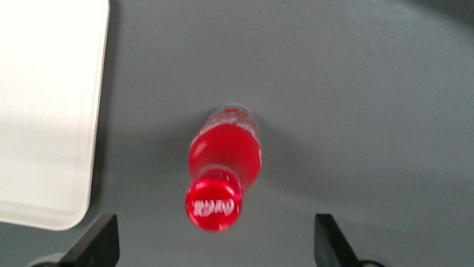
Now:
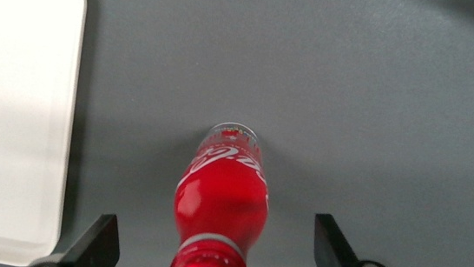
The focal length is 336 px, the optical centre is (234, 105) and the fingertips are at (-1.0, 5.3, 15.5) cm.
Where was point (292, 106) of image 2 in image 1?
[284, 89]
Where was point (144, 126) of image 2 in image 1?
[159, 109]
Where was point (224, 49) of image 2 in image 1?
[225, 41]
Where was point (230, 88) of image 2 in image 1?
[230, 74]
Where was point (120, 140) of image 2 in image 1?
[138, 122]
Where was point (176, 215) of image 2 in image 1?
[189, 163]
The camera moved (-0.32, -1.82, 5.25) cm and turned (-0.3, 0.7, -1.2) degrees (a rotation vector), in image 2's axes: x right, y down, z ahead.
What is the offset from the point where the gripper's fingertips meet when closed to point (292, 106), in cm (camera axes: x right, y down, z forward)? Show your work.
Match in image 1: (284, 89)
Lens distortion: small
With the camera's turn undone = (284, 89) rotated by (0.3, -0.7, 1.2) degrees = (280, 88)
Disparity in y = 88 - 106 = -18 px
Pixels from centre = 88 - 105 = -17 px
Depth = (focal length × move down - pixels from centre × move ahead) / disparity = (336 × (-1.82) - (-17) × 5.25) / (-18) = (-611.52 - (-89.25)) / (-18) = -522.27 / (-18) = 29.0 cm
Right of the camera = (x - centre x) × depth / focal length = (292 - 234) × 29.0 / 336 = 5.0 cm
Down from the camera = (y - centre y) × depth / focal length = (106 - 105) × 29.0 / 336 = 0.1 cm
Offset = (right, down, depth) - fingertips = (5.0, 0.1, 29.0) - (-1.0, 5.3, 15.5) = (6.0, -5.2, 13.5) cm
Would the fingertips close on that exact spot? no
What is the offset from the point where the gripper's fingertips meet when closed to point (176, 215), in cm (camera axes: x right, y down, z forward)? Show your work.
Match in image 1: (189, 163)
Lens distortion: small
With the camera's turn undone = (189, 163) rotated by (0.3, -0.7, 1.2) degrees = (184, 160)
Disparity in y = 160 - 215 = -55 px
Pixels from centre = 160 - 105 = 55 px
Depth = (focal length × move down - pixels from centre × move ahead) / disparity = (336 × (-1.82) - 55 × 5.25) / (-55) = (-611.52 - 288.75) / (-55) = -900.27 / (-55) = 16.4 cm
Right of the camera = (x - centre x) × depth / focal length = (176 - 234) × 16.4 / 336 = -2.8 cm
Down from the camera = (y - centre y) × depth / focal length = (215 - 105) × 16.4 / 336 = 5.4 cm
Offset = (right, down, depth) - fingertips = (-2.8, 5.4, 16.4) - (-1.0, 5.3, 15.5) = (-1.8, 0.1, 0.9) cm
Would the fingertips close on that exact spot? maybe
